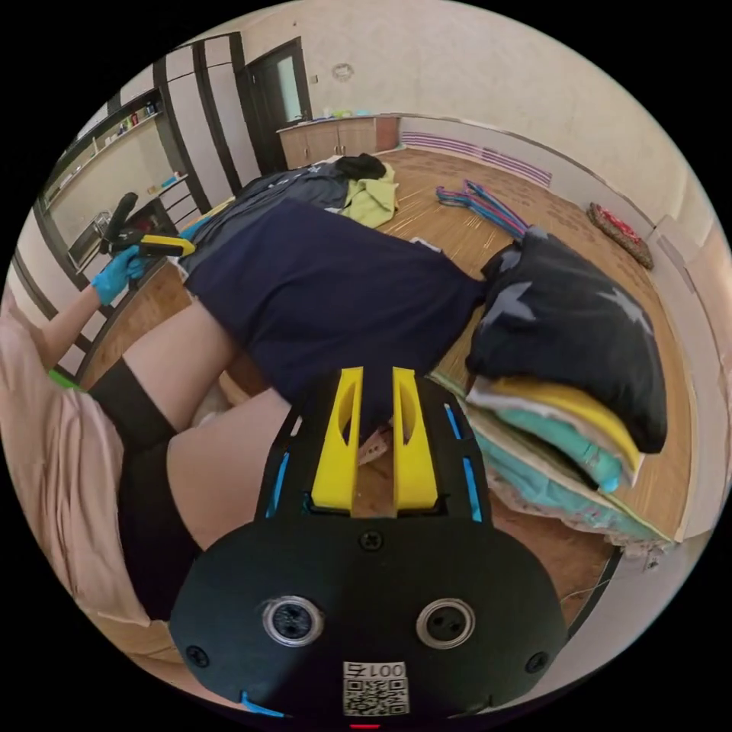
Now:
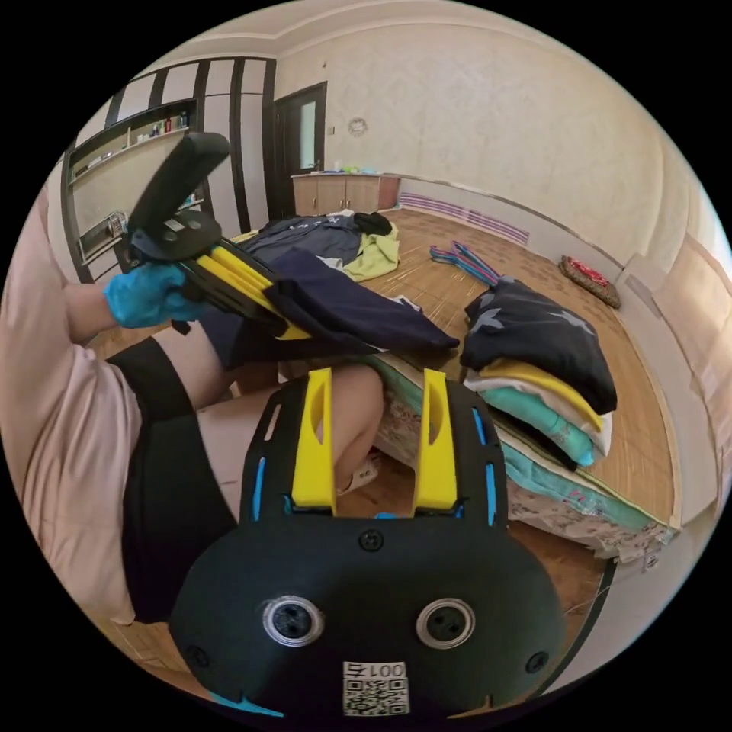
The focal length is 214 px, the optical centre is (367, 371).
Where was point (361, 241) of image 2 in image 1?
[348, 189]
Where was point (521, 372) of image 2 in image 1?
[554, 396]
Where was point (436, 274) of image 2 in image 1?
[445, 220]
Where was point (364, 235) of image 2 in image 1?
[351, 182]
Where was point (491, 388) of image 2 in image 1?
[507, 408]
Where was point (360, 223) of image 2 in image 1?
[345, 169]
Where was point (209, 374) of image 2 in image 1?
[177, 390]
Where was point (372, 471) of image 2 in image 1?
[380, 447]
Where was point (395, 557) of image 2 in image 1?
on the gripper
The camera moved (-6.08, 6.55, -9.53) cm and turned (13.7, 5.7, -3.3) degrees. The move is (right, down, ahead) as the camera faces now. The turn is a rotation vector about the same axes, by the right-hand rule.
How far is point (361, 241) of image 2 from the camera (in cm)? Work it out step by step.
In image 1: (348, 189)
Lens distortion: too large to triangulate
Depth ≈ 70.3 cm
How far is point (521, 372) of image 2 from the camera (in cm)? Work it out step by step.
In image 1: (554, 396)
Lens distortion: too large to triangulate
Depth ≈ 24.7 cm
